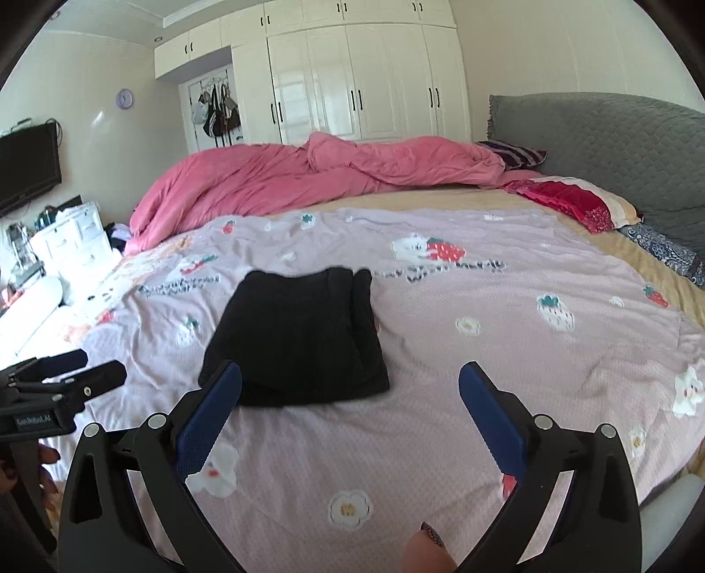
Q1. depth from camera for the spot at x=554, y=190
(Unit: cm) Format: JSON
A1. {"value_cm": 78.2}

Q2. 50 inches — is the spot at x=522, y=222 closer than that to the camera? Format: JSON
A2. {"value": true}

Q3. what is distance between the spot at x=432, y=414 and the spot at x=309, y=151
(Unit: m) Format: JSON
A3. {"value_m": 1.352}

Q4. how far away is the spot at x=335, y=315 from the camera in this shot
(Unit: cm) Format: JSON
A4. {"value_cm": 29.7}

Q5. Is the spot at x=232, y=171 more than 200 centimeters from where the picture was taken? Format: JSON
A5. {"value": false}

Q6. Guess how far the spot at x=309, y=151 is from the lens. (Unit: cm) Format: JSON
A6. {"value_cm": 125.6}

